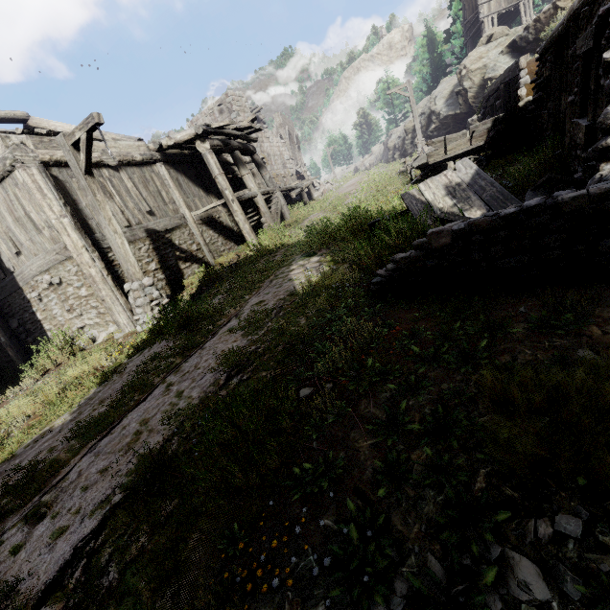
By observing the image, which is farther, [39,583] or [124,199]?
[124,199]

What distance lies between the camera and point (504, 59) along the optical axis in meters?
18.0

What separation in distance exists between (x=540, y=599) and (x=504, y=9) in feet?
114

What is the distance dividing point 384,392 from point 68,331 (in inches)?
385

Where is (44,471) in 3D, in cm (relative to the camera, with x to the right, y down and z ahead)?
(-311, 199, 366)

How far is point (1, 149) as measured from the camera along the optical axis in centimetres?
776

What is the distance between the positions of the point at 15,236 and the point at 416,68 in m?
52.1

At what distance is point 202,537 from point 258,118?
35676 millimetres

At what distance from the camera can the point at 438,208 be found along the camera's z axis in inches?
237

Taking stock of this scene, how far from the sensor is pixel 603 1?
367 centimetres

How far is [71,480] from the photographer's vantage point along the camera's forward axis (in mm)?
3305

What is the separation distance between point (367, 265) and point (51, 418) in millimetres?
5757

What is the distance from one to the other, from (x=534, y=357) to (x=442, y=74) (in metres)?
54.8

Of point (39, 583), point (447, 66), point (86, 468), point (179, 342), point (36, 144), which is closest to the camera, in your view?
point (39, 583)

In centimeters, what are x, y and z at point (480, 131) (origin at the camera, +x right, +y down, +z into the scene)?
(592, -582, 1034)

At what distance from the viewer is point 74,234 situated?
316 inches

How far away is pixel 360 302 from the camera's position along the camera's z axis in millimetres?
4737

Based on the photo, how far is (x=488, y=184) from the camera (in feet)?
18.5

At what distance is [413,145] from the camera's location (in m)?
28.1

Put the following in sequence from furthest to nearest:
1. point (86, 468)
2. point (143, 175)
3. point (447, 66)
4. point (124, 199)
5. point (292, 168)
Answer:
point (447, 66), point (292, 168), point (143, 175), point (124, 199), point (86, 468)

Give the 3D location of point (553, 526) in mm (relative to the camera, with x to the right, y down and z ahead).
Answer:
(1299, 1154, 1605)

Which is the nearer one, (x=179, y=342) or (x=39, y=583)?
(x=39, y=583)

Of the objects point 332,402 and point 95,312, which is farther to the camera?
point 95,312
